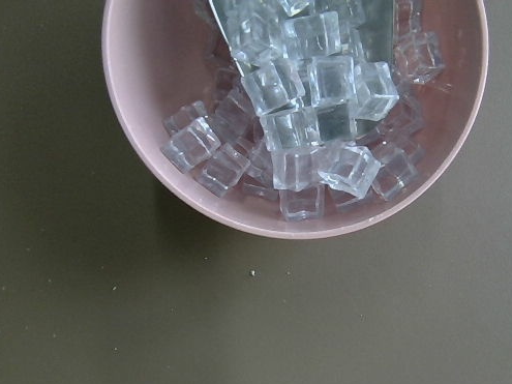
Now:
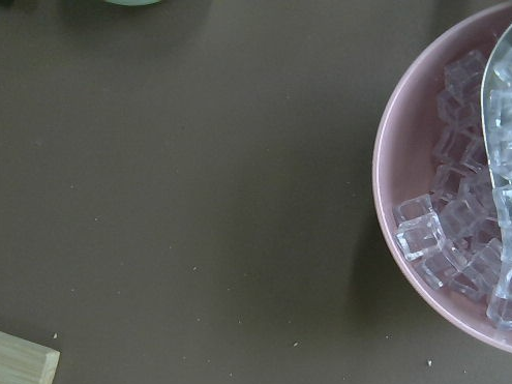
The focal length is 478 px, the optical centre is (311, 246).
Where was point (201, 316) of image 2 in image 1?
[5, 283]
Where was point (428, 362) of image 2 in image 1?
[252, 273]
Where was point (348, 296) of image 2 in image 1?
[157, 226]
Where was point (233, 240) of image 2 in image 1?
[19, 195]
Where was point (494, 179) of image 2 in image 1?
[241, 67]
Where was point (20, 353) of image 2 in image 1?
out of view
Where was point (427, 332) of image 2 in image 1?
[245, 244]
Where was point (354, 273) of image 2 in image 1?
[158, 202]
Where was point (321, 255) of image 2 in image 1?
[119, 190]
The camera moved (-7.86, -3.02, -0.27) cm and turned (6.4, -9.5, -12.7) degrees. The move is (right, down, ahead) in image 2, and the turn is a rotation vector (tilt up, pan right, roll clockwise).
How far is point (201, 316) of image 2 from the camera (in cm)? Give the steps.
Same point in image 1: (5, 283)
Lens distortion: small
With the camera's turn undone = (5, 283) rotated by (-6.4, 9.5, 12.7) degrees = (99, 277)
Disparity in x = 99 − 201 = -102 px
Pixels from centre = 99 − 311 = -212 px
Depth = (focal length × move right − pixels from centre × move ahead) / disparity = (478 × (-7.86) − (-212) × (-0.27)) / (-102) = (-3757.08 − 57.24) / (-102) = -3814.32 / (-102) = 37.4 cm
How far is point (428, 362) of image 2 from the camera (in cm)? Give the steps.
Same point in image 1: (252, 273)
Lens distortion: small
With the camera's turn undone = (252, 273) rotated by (-6.4, 9.5, 12.7) degrees = (320, 321)
Disparity in x = 320 − 428 = -108 px
Pixels from centre = 320 − 311 = 9 px
Depth = (focal length × move right − pixels from centre × move ahead) / disparity = (478 × (-7.86) − 9 × (-0.27)) / (-108) = (-3757.08 − (-2.43)) / (-108) = -3754.65 / (-108) = 34.8 cm
